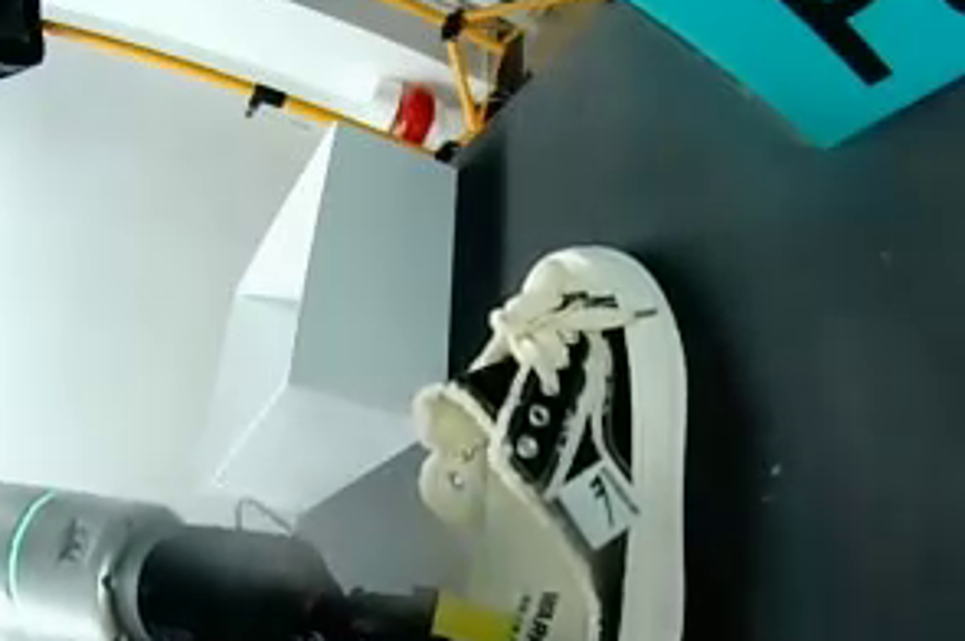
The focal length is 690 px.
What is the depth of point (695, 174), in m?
0.389
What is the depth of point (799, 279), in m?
0.309
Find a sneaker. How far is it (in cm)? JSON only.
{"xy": [554, 436], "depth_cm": 31.7}
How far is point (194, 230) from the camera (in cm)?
183.7
